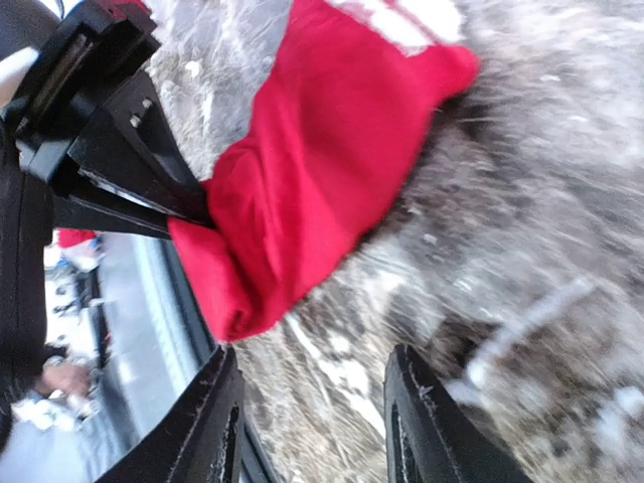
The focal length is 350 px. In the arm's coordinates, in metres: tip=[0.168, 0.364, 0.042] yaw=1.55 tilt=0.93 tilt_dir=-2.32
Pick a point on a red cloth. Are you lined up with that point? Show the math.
Red cloth: at (320, 166)
Where the gripper would land if it went straight down: (391, 334)
Gap right in the image: about -0.021 m
Gap up in the image: about 0.054 m
Image right, in the arm's axes = (cos(yaw), sin(yaw)) = (cos(1.55), sin(1.55)) = (0.021, 1.000)
Image up, in the arm's axes = (-sin(yaw), cos(yaw)) = (-1.000, 0.021)
Move = gap right * image right + gap up * image up = -0.021 * (0.021, 1.000) + 0.054 * (-1.000, 0.021) = (-0.054, -0.020) m
New position = tip + move = (0.168, 0.364) + (-0.054, -0.020) = (0.114, 0.344) m
Length of the move = sqrt((-0.054)^2 + (-0.020)^2) = 0.058 m
Lined up (within 0.02 m)? 0.058 >= 0.02, so no
